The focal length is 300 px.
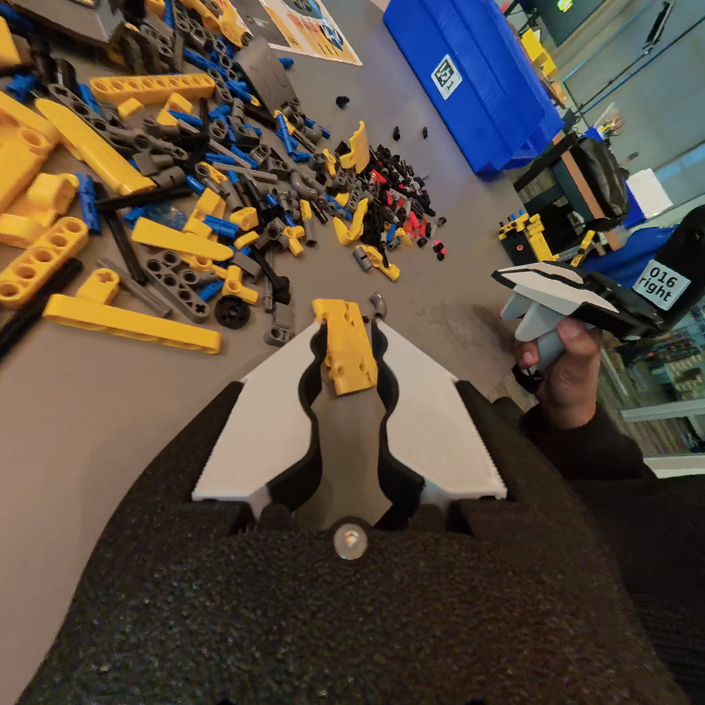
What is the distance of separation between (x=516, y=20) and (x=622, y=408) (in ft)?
19.124

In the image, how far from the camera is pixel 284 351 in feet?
0.359

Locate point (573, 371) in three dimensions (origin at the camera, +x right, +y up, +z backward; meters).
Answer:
(0.215, -0.019, -0.288)

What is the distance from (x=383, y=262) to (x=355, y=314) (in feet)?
0.223

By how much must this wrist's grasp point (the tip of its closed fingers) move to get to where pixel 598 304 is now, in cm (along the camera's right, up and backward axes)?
(19.5, 2.4, -8.2)

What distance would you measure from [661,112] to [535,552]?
303.72 inches

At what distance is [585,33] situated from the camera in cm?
470.1

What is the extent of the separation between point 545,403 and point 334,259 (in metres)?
0.295

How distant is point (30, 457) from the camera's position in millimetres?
90

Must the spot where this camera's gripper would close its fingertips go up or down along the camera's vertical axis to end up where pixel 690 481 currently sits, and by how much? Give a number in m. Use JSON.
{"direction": "down", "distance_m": 0.118}

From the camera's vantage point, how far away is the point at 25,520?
0.086 meters

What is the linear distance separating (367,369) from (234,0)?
0.308 m

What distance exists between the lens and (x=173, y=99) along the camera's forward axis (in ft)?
0.511

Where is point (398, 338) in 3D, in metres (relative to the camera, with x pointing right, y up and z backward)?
(0.018, 0.005, -0.117)

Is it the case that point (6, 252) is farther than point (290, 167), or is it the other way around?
point (290, 167)

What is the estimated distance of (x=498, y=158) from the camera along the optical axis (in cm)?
42.5

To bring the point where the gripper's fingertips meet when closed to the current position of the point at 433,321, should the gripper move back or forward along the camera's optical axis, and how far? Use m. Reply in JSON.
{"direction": "forward", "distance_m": 0.097}

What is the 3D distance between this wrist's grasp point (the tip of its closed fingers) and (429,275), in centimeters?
15.0

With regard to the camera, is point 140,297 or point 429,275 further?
point 429,275

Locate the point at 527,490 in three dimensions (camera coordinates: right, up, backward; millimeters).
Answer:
(38, -30, -64)

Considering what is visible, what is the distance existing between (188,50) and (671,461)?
347.8cm

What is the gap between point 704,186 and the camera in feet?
15.078

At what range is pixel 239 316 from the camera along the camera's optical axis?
0.143m

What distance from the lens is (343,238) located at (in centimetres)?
20.7

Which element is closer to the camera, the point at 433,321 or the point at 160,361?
the point at 160,361

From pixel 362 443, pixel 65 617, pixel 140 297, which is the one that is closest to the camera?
pixel 65 617

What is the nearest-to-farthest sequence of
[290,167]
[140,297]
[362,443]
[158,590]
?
[158,590] < [140,297] < [362,443] < [290,167]
